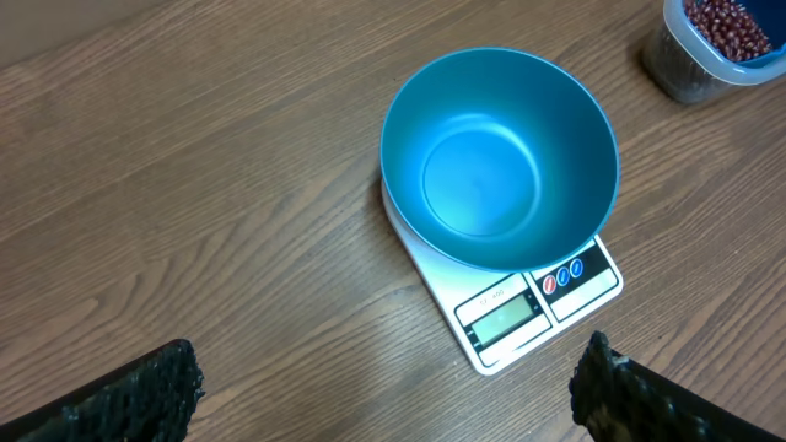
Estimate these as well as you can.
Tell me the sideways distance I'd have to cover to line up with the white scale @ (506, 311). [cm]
right 9.3 centimetres
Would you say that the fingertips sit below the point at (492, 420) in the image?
no
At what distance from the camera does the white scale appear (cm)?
~33.0 centimetres
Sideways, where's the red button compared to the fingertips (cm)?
right 13.2 centimetres
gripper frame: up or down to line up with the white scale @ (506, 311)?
down
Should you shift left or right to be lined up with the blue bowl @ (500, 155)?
right
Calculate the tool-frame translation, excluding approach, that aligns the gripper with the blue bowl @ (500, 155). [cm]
right 9.1 centimetres and down 2.7 centimetres
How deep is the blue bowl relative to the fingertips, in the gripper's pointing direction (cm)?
~26.2 centimetres
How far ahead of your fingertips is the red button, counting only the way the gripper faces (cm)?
~21.0 centimetres
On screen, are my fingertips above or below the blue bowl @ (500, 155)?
below
